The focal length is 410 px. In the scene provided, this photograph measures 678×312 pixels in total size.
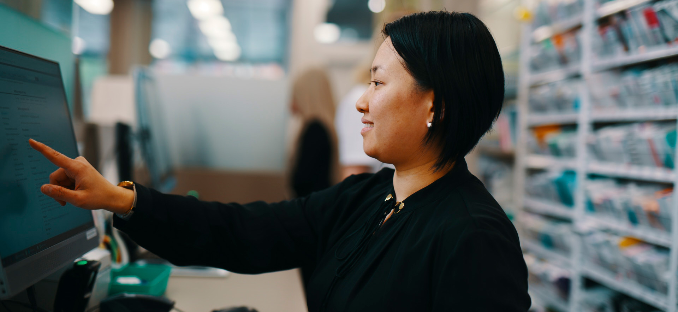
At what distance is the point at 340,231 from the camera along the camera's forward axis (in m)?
0.94

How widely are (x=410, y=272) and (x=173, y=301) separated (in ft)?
1.87

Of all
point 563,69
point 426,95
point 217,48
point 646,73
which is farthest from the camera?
point 217,48

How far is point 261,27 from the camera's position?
6438 mm

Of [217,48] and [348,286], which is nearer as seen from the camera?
[348,286]

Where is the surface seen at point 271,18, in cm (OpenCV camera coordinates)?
(-104, -213, 636)

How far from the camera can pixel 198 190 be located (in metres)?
2.46

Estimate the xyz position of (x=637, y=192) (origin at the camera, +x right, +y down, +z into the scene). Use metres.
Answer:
(1.34, 0.16, 1.84)

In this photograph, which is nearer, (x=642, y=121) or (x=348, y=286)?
(x=348, y=286)

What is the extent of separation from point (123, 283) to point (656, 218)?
1.96m

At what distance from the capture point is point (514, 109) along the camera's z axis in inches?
112

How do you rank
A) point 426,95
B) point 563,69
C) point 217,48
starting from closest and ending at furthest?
1. point 426,95
2. point 563,69
3. point 217,48

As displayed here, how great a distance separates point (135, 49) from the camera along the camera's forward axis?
6199 millimetres

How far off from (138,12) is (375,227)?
6.65 meters

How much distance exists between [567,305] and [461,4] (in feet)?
7.37

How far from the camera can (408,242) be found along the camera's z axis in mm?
713

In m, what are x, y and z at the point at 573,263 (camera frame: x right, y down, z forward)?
(1.26, 0.58, 2.21)

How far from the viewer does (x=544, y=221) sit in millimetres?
2535

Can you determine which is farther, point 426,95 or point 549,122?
point 549,122

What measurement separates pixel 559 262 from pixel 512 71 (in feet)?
4.42

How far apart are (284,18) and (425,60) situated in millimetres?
6004

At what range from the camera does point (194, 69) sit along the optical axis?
20.1 feet

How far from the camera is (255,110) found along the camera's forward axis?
7.92 ft
